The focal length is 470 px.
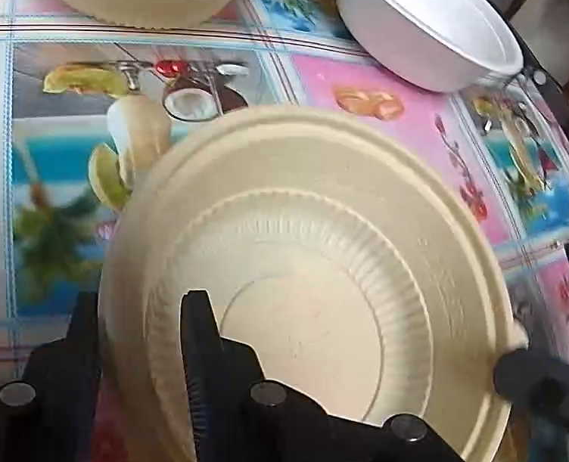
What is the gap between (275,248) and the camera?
6.65 inches

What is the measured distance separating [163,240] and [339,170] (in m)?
0.073

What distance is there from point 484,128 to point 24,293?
310 millimetres

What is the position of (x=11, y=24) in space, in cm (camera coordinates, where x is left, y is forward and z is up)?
(12.3, 17.6, 9.8)

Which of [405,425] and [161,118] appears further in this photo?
[161,118]

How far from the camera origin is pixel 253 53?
0.235m

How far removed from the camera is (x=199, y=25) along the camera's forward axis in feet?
0.746

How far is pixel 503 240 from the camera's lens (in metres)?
0.265

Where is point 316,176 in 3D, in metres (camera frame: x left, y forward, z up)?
(-0.012, 0.171, 0.020)

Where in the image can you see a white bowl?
(421, 14)

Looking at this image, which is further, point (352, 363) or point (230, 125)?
point (352, 363)

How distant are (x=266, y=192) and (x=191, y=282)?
0.139ft

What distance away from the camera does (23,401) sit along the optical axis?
0.068 metres

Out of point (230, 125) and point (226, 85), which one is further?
point (226, 85)

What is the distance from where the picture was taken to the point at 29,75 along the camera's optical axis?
16.8 cm

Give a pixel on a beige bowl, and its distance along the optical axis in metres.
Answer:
(308, 294), 0.172 metres

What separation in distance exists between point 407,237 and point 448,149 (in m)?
0.122

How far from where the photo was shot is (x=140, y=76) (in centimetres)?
19.4

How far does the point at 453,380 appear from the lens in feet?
0.532
